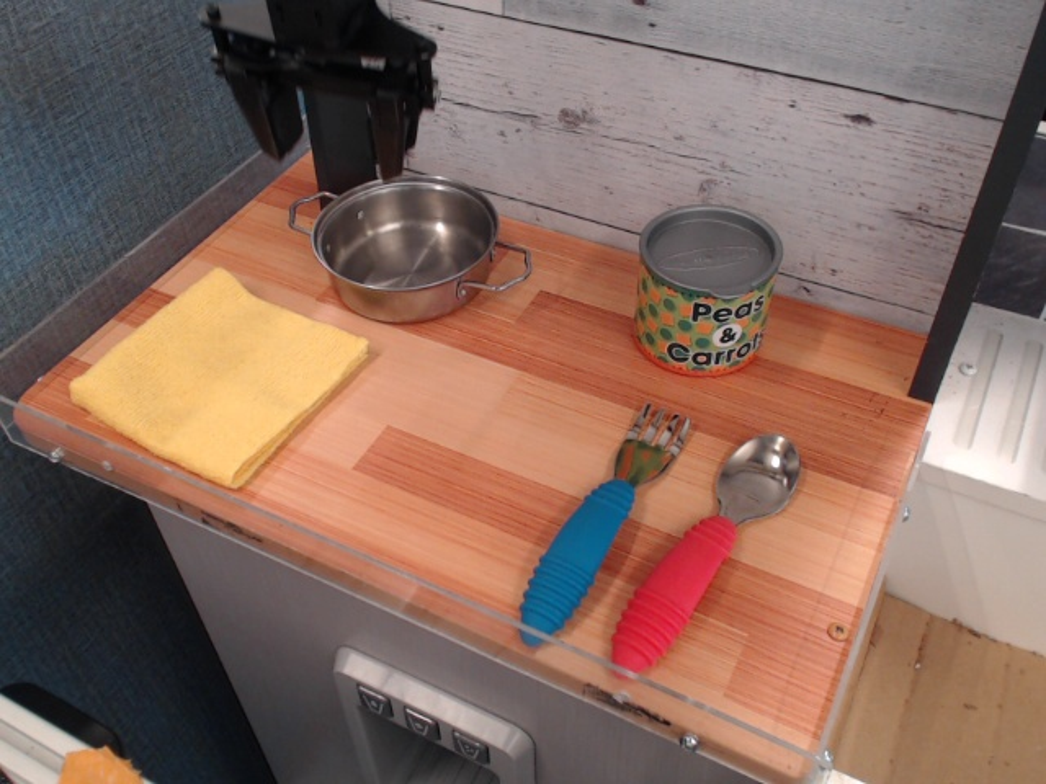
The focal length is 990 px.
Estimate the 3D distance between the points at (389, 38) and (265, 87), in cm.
6.2
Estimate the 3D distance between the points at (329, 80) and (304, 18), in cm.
3.5
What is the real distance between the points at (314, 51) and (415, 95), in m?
0.044
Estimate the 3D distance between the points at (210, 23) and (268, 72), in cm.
3.0
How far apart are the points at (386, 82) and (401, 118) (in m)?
0.016
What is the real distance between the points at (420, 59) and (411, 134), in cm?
5.8
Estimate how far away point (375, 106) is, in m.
0.418
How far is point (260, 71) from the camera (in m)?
0.427
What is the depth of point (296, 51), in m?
0.405
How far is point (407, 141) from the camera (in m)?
0.460
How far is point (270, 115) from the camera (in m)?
0.444
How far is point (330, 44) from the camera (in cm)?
40.1
